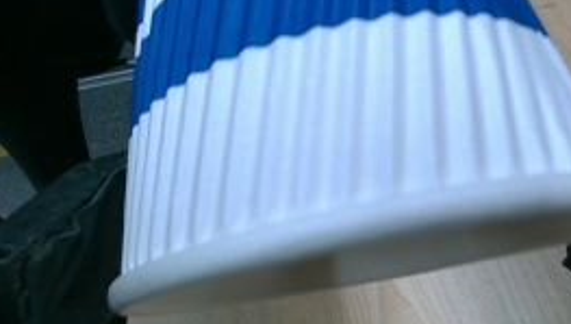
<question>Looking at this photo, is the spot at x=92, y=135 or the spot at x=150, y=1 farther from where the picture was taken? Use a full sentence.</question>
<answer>Looking at the spot at x=92, y=135 and the spot at x=150, y=1, the one further back is the spot at x=92, y=135.</answer>
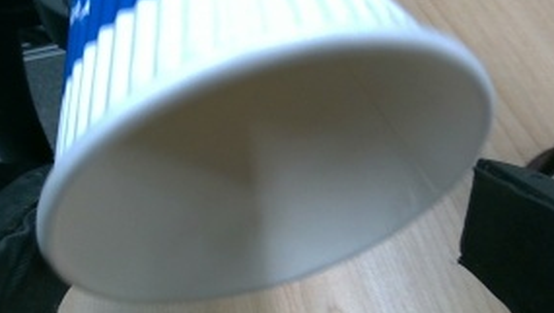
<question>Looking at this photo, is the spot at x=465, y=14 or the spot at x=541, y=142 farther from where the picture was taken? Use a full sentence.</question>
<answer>Looking at the spot at x=465, y=14 and the spot at x=541, y=142, the one further back is the spot at x=465, y=14.</answer>
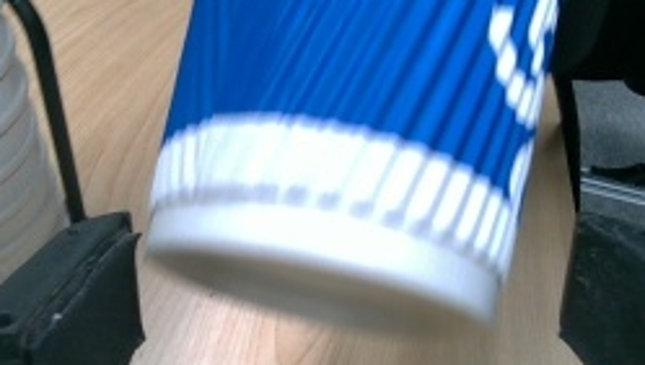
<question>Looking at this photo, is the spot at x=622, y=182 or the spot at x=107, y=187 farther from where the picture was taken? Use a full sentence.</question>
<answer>Looking at the spot at x=622, y=182 and the spot at x=107, y=187, the one further back is the spot at x=622, y=182.</answer>
